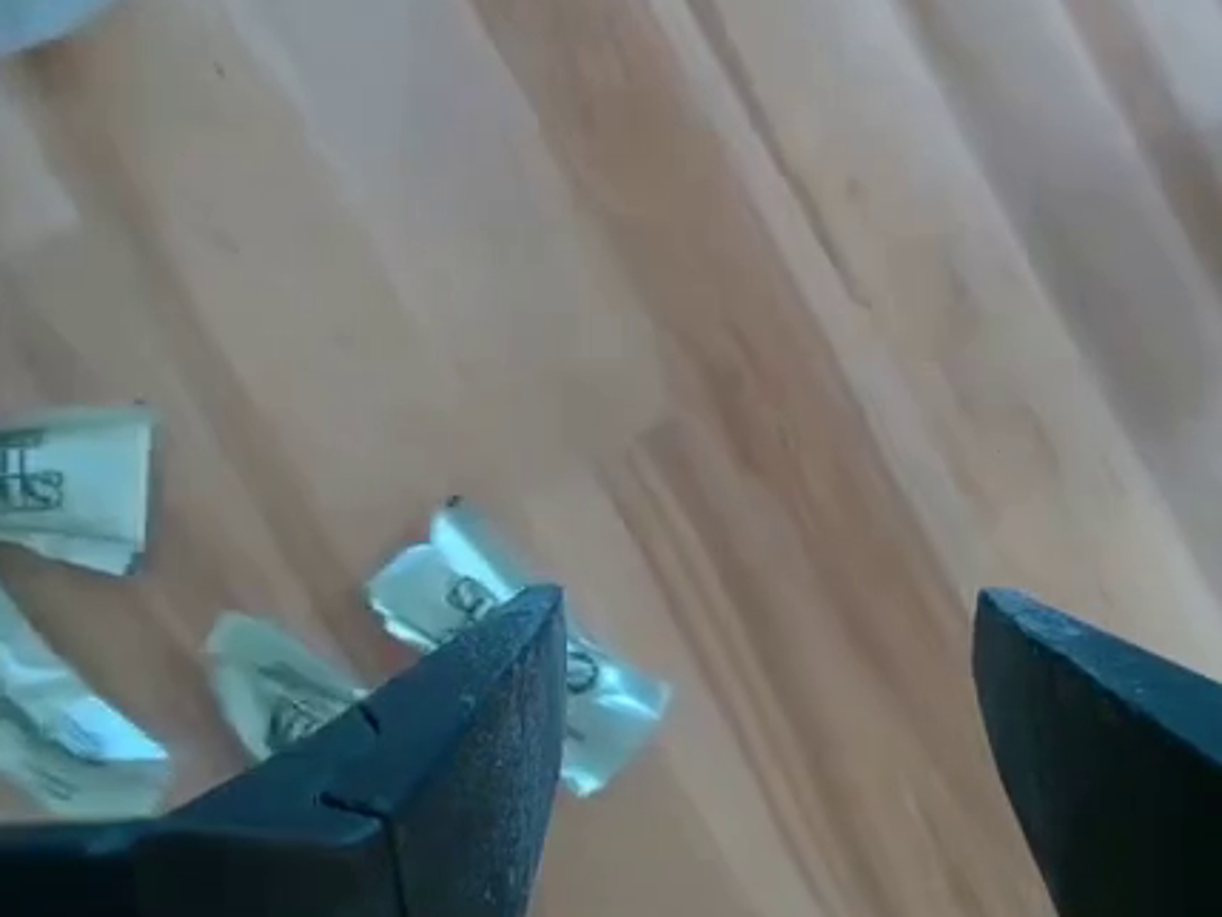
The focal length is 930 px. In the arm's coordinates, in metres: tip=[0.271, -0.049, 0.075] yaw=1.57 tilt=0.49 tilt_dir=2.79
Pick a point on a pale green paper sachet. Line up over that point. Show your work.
Pale green paper sachet: pixel (38, 485)
Where the gripper would land: (667, 592)
Gap right in the picture ~ -0.116 m
Gap up in the picture ~ 0.019 m
Picture right, in the arm's axes = (cos(yaw), sin(yaw)) = (cos(1.57), sin(1.57)) = (0.001, 1.000)
Picture up, in the arm's axes = (-sin(yaw), cos(yaw)) = (-1.000, 0.001)
Move = gap right * picture right + gap up * picture up = -0.116 * (0.001, 1.000) + 0.019 * (-1.000, 0.001) = (-0.019, -0.116) m
Goal = tip + move = (0.271, -0.049) + (-0.019, -0.116) = (0.252, -0.165) m
Distance to move = sqrt((-0.019)**2 + (-0.116)**2) = 0.118 m
Already lined up (within 0.02 m)? 0.118 >= 0.02, so no
